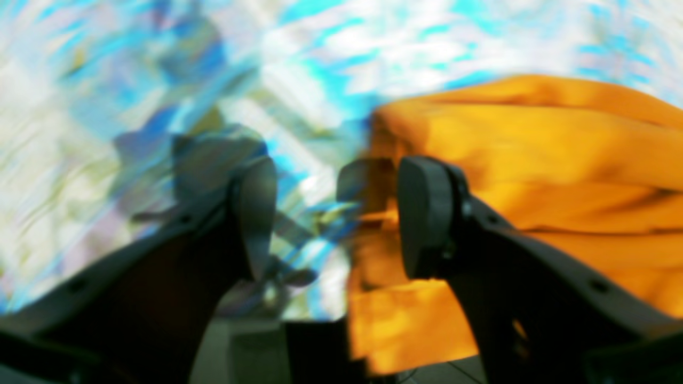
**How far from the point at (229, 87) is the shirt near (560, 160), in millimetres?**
162 mm

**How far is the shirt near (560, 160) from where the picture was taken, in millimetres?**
141 mm

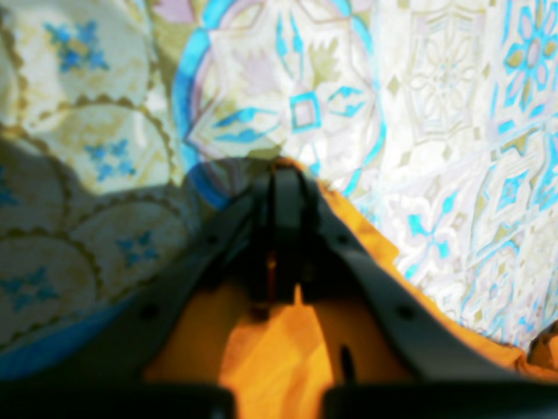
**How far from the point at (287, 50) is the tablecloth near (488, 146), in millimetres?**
149 mm

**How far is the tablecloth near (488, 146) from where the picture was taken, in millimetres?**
187 mm

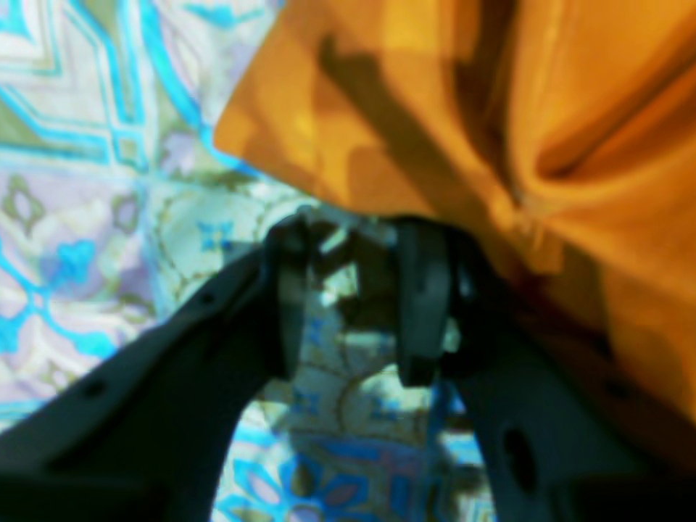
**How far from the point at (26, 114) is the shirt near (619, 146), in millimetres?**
157 mm

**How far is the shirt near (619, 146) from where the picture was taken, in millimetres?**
92 mm

